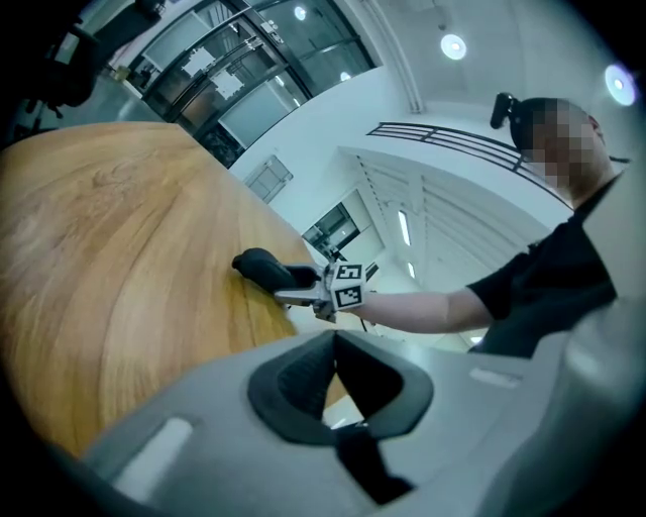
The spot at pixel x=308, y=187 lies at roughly 3.10 m from the camera.
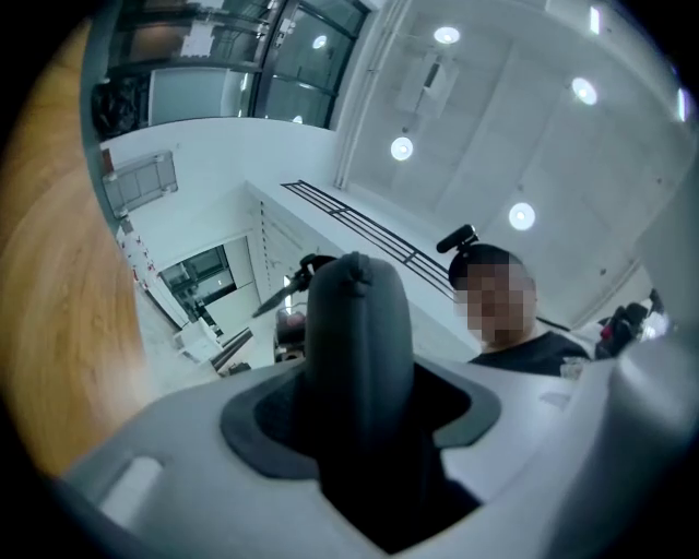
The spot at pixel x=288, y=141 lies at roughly 2.42 m from the camera.
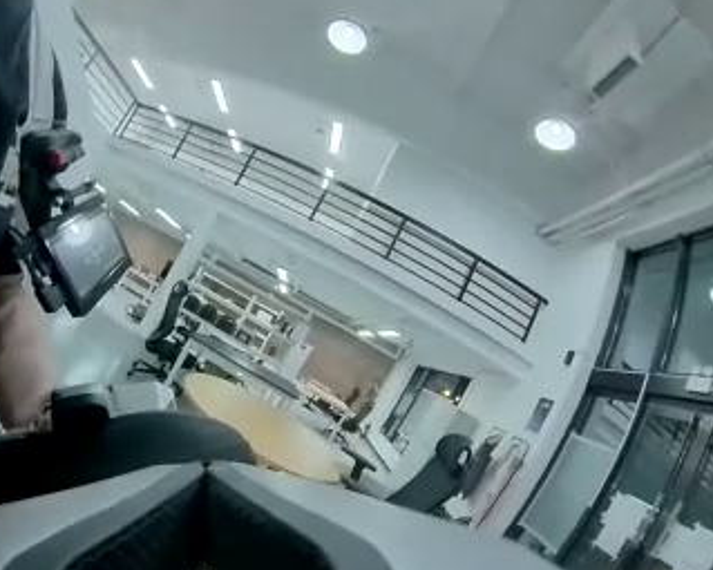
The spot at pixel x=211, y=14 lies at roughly 3.40 m from the camera.
